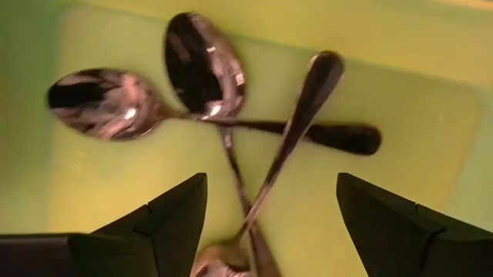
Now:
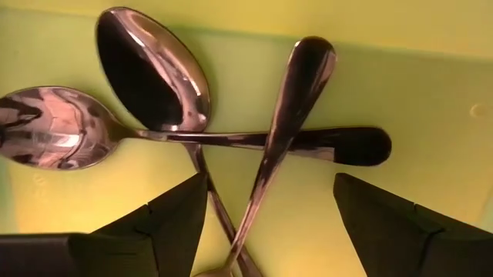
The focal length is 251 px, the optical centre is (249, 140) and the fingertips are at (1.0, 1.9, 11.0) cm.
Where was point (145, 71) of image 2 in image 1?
[199, 63]
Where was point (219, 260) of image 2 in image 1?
[231, 232]
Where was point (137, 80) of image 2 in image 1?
[191, 69]
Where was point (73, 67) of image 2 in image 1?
[131, 55]
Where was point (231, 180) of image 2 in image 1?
[252, 158]
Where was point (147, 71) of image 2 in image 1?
[201, 62]
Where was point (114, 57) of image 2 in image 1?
[176, 49]
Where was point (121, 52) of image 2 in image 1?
[184, 48]
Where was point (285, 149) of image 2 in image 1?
[297, 141]
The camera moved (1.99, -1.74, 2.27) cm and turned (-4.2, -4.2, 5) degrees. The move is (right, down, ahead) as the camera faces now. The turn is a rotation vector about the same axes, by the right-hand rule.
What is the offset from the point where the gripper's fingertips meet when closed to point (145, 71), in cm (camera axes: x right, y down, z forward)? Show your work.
In image 1: (199, 63)
Lens distortion: small
Without the rotation = (199, 63) rotated by (4.2, 4.2, -5) degrees = (210, 47)
Shift in x = 210 - 145 = 65 px
Pixels from centre = 210 - 249 = -39 px
Depth = (focal length * move right - pixels from centre * move ahead) / shift = (251 * 1.99 - (-39) * 2.27) / 65 = (499.49 - (-88.53)) / 65 = 588.02 / 65 = 9.0 cm
Right of the camera = (x - centre x) * depth / focal length = (145 - 249) * 9.0 / 251 = -3.7 cm
Down from the camera = (y - centre y) * depth / focal length = (71 - 140) * 9.0 / 251 = -2.5 cm
From the fingertips = (right, down, depth) - fingertips = (-3.7, -2.5, 9.0) - (1.0, 1.9, 11.0) = (-4.7, -4.4, -2.0) cm
Between the fingers? no
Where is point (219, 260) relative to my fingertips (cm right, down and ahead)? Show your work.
In image 1: (231, 232)
Lens distortion: small
Without the rotation = (231, 232) rotated by (4.2, 4.2, -5) degrees = (257, 212)
Shift in y = 212 - 260 = -48 px
Pixels from centre = 212 - 140 = 72 px
Depth = (focal length * move down - pixels from centre * move ahead) / shift = (251 * (-1.74) - 72 * 2.27) / (-48) = (-436.74 - 163.44) / (-48) = -600.18 / (-48) = 12.5 cm
Right of the camera = (x - centre x) * depth / focal length = (219 - 249) * 12.5 / 251 = -1.5 cm
Down from the camera = (y - centre y) * depth / focal length = (260 - 140) * 12.5 / 251 = 6.0 cm
From the fingertips = (right, down, depth) - fingertips = (-1.5, 6.0, 12.5) - (1.0, 1.9, 11.0) = (-2.5, 4.1, 1.5) cm
Between the fingers? no
